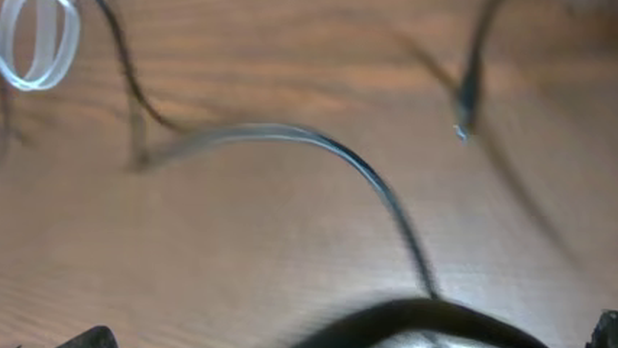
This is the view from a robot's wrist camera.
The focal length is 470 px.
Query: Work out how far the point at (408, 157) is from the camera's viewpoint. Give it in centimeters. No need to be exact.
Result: 25 centimeters from the camera.
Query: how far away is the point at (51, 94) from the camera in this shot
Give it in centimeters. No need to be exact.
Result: Close to 40 centimeters.
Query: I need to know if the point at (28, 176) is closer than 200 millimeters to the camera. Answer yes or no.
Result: No
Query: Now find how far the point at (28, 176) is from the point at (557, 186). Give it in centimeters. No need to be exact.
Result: It's about 41 centimeters.
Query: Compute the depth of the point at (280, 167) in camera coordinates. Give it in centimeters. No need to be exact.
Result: 29 centimeters, roughly.
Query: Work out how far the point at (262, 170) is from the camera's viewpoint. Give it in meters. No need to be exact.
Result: The point at (262, 170) sits about 0.30 meters away.
